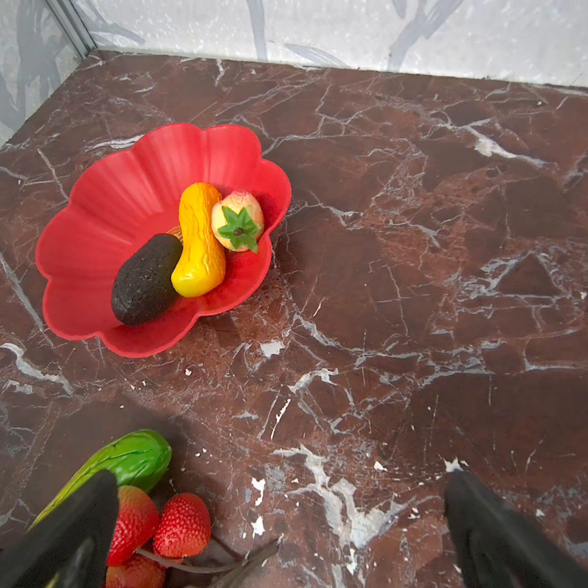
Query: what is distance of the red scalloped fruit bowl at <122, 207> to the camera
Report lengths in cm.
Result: 38.0 cm
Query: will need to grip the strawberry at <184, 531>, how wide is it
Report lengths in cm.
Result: 3.4 cm
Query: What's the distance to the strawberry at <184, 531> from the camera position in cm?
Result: 21.4 cm
